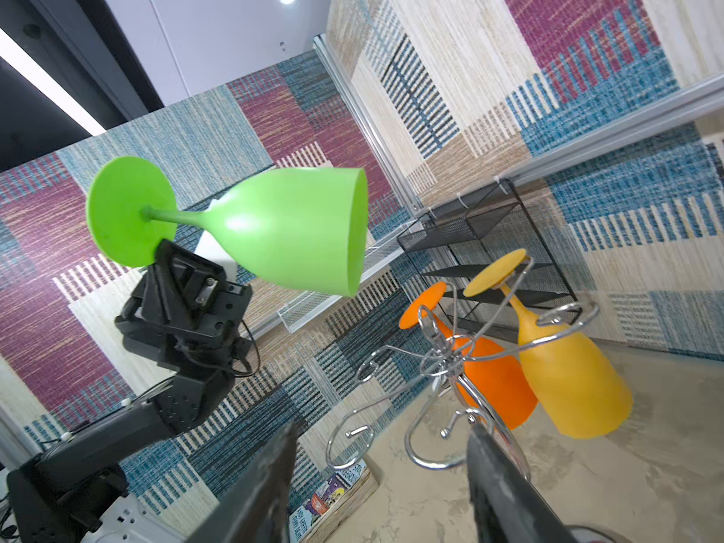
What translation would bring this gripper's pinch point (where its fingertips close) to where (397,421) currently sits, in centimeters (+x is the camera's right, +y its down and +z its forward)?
(9.2, 32.2, 70.9)

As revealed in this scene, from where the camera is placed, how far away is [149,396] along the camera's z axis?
15.18 inches

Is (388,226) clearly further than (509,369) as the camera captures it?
Yes

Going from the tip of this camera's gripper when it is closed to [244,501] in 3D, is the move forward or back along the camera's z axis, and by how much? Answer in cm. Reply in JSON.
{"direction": "back", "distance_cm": 2.8}

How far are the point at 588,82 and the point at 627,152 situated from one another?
113 millimetres

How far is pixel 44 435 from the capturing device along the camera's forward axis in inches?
26.64

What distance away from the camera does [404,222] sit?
3.122ft

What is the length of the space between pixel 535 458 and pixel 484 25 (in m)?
0.67

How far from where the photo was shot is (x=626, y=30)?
1.151 feet

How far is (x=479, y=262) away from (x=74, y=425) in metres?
1.01

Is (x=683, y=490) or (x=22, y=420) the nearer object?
(x=683, y=490)

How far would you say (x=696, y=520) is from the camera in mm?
319

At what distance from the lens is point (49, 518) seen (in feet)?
1.31

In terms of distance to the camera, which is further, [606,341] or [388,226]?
[388,226]

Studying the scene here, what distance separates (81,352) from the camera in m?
0.70

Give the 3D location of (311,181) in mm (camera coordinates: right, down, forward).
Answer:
(-31, -54, 196)

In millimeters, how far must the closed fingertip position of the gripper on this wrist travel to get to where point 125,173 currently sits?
237

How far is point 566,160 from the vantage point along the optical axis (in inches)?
17.14

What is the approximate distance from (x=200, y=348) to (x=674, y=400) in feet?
2.17

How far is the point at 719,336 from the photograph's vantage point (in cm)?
44.1

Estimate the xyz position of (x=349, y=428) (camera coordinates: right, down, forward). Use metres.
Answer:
(-0.031, 0.413, 0.868)

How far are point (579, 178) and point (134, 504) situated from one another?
33.37 inches

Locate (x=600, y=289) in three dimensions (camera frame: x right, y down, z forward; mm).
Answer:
(474, 33, 575)

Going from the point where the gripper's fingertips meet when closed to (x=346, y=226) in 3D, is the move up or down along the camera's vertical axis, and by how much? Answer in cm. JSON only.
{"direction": "up", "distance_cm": 7.4}

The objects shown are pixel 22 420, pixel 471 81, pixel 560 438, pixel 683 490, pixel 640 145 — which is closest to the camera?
pixel 683 490

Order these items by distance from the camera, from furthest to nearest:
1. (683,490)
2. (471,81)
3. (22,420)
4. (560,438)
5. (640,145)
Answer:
1. (22,420)
2. (471,81)
3. (560,438)
4. (640,145)
5. (683,490)

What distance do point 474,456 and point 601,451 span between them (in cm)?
52.2
